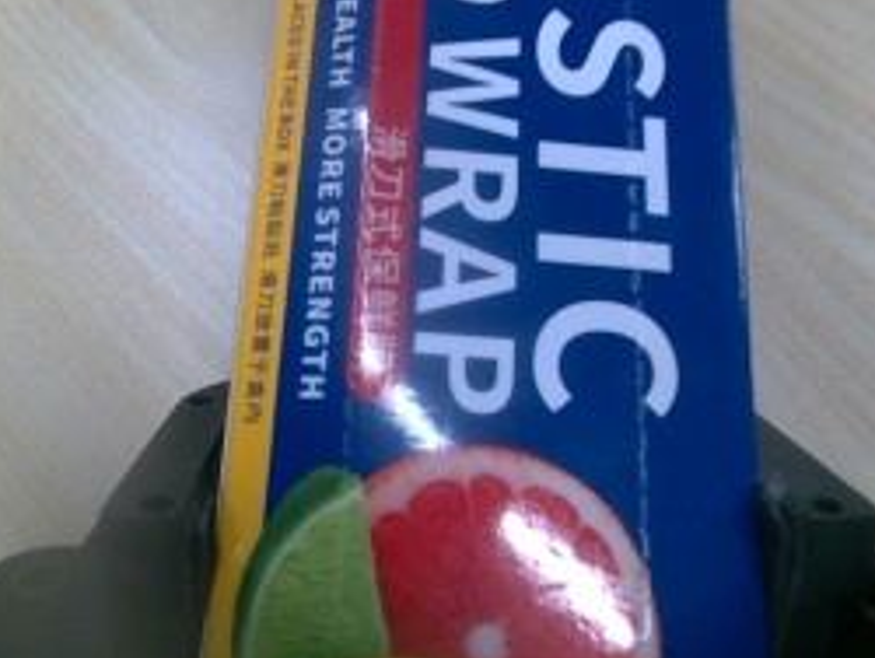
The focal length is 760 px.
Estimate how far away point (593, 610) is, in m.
0.064
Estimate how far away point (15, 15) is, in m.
0.145
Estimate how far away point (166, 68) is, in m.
0.142
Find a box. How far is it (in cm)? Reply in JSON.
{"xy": [484, 628], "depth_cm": 6.3}
